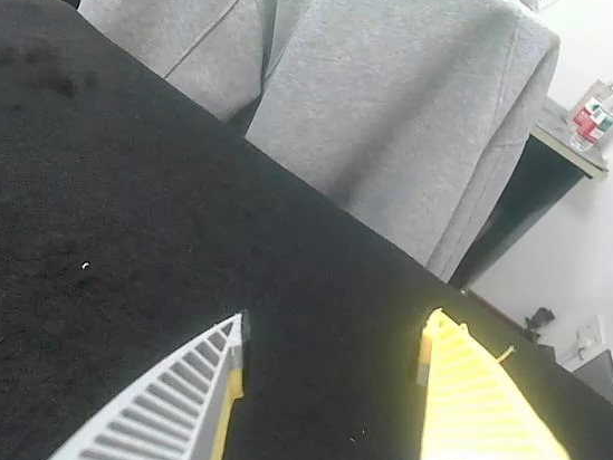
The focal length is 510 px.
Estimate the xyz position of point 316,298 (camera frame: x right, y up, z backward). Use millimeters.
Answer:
(7, -50, -368)

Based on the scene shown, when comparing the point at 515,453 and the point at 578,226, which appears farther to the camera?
the point at 578,226

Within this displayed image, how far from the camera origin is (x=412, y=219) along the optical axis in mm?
591

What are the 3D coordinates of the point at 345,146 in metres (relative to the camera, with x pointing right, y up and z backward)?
(0.044, 0.093, -0.571)

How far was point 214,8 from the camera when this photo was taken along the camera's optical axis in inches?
21.11

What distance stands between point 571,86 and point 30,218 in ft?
4.853

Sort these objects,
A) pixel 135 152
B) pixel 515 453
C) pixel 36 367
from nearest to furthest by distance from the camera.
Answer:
pixel 515 453 < pixel 36 367 < pixel 135 152

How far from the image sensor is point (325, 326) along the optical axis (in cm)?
35.3

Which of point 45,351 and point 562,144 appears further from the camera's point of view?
point 562,144

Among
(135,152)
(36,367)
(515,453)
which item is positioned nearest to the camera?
(515,453)

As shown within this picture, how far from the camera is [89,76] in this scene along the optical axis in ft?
1.393

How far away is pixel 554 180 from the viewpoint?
4.131ft

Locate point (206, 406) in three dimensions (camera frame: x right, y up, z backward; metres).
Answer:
(-0.019, -0.034, -0.096)

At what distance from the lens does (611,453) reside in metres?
0.402

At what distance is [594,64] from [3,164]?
147.2 cm

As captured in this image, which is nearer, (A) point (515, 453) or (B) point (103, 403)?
(A) point (515, 453)

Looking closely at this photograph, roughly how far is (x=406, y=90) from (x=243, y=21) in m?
0.188

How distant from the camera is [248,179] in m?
0.431

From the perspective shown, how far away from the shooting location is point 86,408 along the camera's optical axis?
239 millimetres

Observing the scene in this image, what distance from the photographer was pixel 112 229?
0.322 m

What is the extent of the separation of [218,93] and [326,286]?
0.301m

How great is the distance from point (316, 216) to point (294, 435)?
0.205 meters

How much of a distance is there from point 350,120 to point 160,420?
49.4 cm
